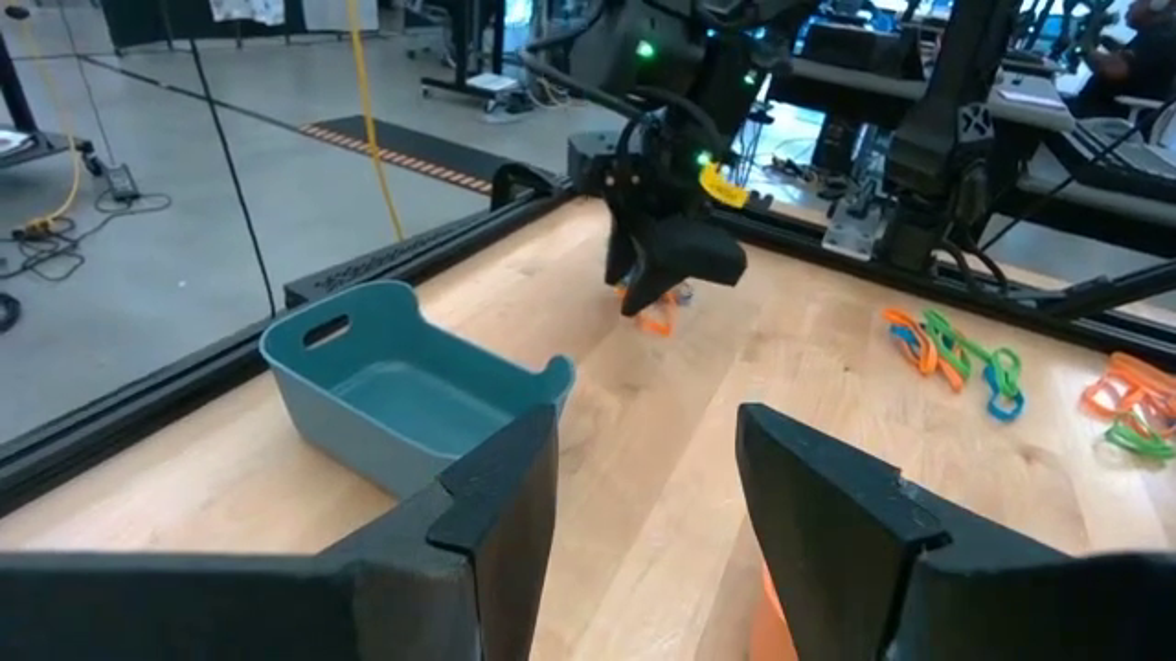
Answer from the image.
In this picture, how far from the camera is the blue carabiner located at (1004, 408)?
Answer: ~44.8 cm
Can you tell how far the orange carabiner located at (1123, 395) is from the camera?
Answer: ~48.8 cm
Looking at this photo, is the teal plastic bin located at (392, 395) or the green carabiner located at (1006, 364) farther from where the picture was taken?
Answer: the green carabiner
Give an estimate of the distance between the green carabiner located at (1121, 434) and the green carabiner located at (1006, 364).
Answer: ~9.0 cm
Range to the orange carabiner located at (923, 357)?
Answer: ~48.3 cm
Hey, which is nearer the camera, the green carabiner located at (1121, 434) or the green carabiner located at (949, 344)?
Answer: the green carabiner located at (1121, 434)
